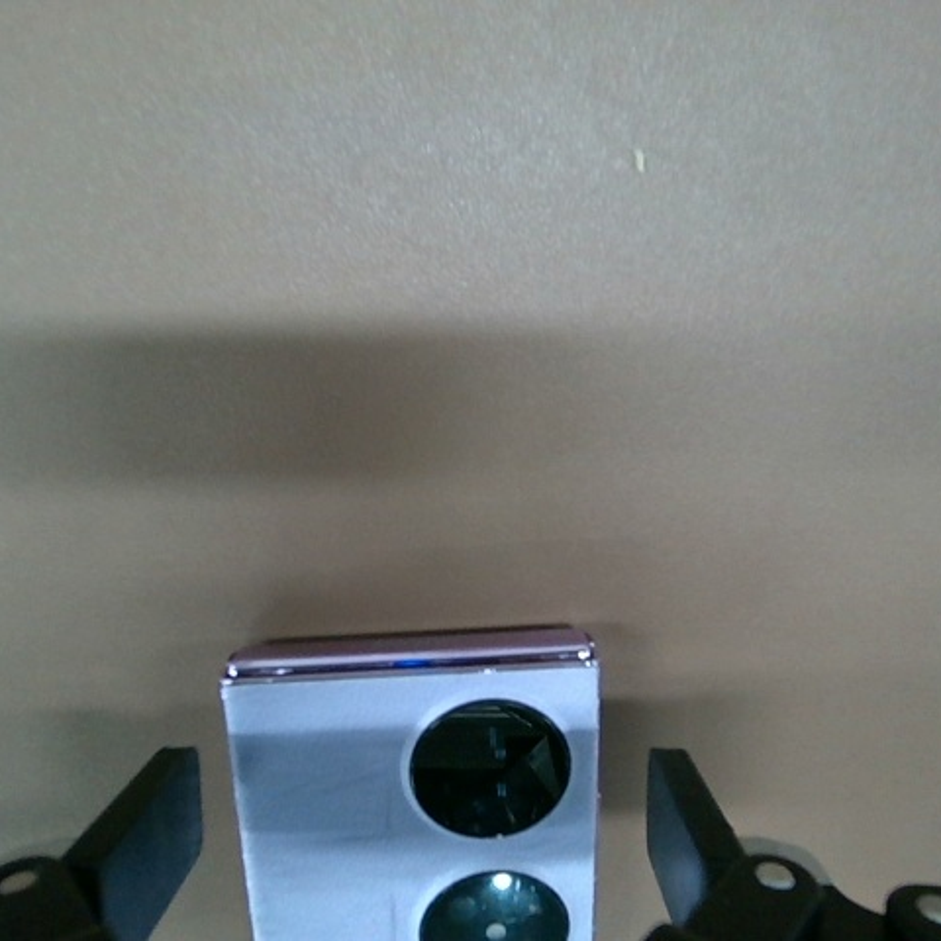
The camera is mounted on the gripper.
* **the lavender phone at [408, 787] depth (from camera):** 15.0 centimetres
